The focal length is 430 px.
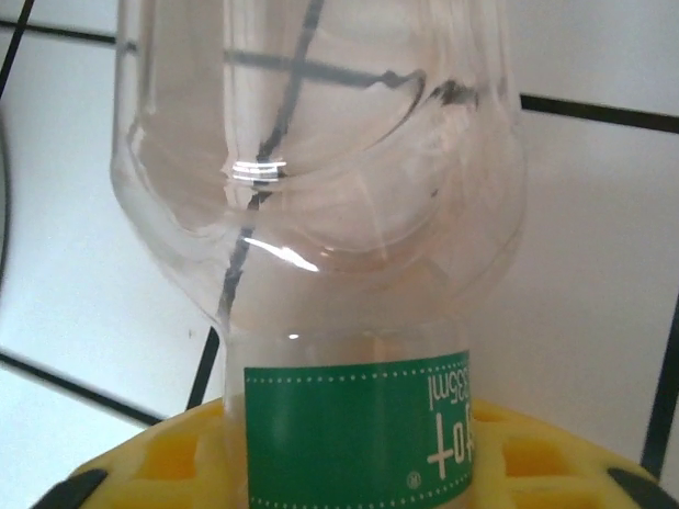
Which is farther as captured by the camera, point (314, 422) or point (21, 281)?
point (21, 281)

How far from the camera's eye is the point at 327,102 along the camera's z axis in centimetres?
10.9

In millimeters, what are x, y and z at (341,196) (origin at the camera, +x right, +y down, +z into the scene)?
(1, -14, 104)

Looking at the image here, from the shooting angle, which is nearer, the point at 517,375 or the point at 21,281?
the point at 517,375

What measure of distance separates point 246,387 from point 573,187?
3.17 inches

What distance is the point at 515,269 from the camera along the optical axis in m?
0.096

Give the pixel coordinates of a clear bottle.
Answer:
[320, 202]

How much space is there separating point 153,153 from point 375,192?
0.209 feet

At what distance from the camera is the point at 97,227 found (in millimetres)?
123

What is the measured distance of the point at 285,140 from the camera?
11.0 centimetres

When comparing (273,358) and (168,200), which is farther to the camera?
(168,200)

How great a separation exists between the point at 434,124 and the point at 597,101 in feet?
0.119

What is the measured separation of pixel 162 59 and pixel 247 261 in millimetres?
67

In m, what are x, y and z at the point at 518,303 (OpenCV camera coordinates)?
(0.039, 0.011, 0.094)

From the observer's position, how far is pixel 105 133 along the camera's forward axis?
0.127 meters

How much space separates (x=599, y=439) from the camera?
87mm

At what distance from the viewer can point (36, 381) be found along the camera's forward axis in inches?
4.74

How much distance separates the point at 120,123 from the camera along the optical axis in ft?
0.413
